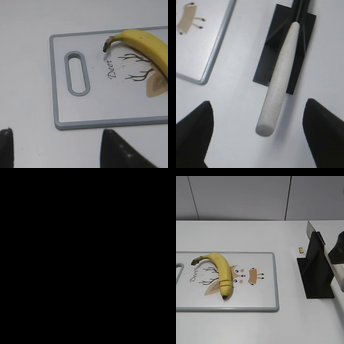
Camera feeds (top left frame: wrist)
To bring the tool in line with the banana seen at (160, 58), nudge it right.
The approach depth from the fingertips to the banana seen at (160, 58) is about 30.4 centimeters.
